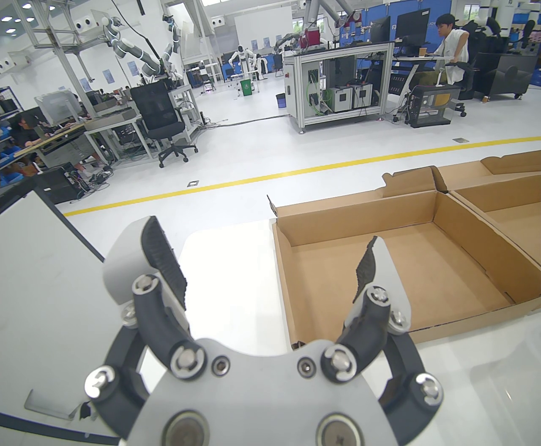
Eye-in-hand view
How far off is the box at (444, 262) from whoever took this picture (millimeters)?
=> 319 millimeters
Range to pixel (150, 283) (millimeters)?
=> 80 millimeters
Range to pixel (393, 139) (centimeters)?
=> 235.1 centimeters
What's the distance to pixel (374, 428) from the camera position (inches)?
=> 1.9 inches
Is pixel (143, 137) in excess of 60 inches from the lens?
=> yes
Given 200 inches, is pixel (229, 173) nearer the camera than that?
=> yes
